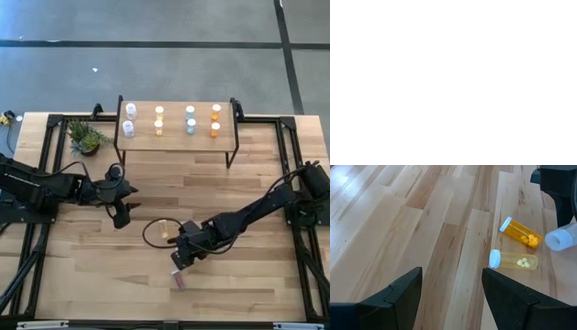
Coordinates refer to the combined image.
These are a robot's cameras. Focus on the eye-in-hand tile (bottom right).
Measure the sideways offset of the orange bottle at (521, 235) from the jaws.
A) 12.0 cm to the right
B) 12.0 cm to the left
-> A) 12.0 cm to the right
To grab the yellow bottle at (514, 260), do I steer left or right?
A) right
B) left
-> A) right
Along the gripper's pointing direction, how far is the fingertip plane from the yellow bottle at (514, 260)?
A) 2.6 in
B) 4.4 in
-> B) 4.4 in
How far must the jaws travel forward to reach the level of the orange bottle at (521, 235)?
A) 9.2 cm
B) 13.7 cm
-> B) 13.7 cm
